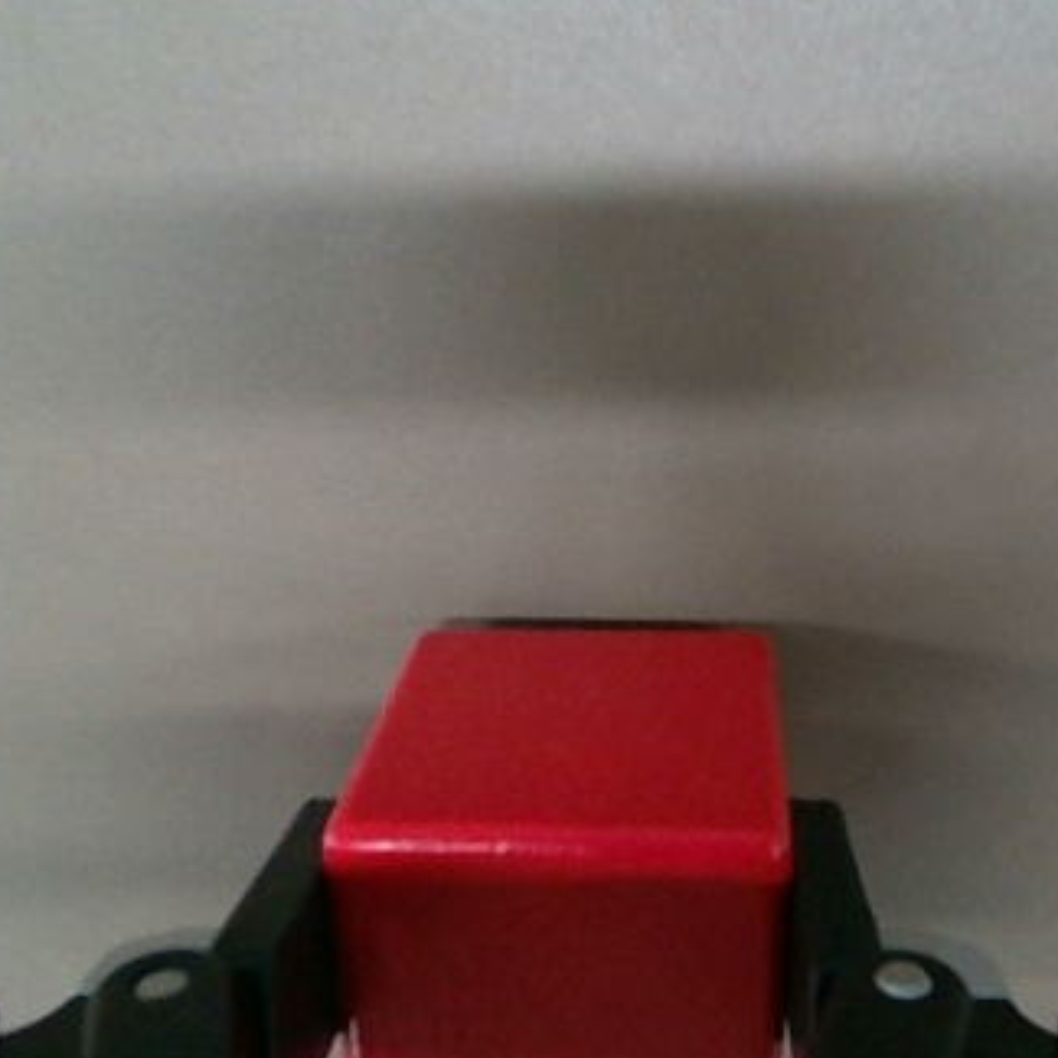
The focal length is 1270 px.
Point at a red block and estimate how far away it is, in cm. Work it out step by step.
Location: (560, 824)
Opposite edges: (334, 894), (785, 894)
Apparent span = 785 - 334 = 451 px
Physical span ≈ 4.8 cm
Distance = focal length · physical span / apparent span = 1270 · 4.8 / 451 = 13.5 cm
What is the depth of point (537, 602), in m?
0.180
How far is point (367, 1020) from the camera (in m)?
0.139
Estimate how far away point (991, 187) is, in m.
0.161
